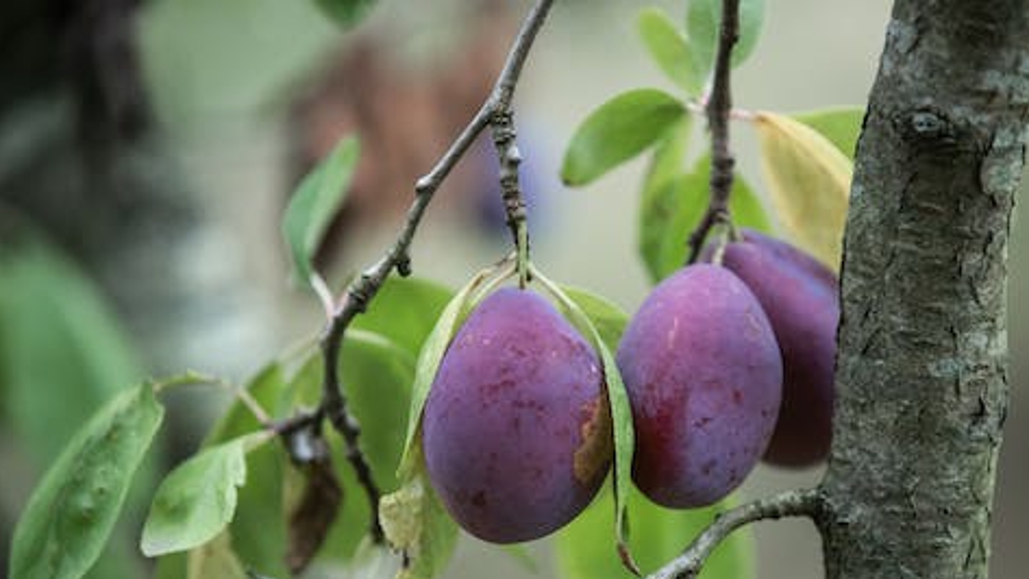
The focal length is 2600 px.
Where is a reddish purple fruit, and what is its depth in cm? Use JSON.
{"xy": [516, 421], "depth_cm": 51.4}
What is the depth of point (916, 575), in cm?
54.5
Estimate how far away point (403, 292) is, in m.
0.625
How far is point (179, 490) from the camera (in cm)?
57.2
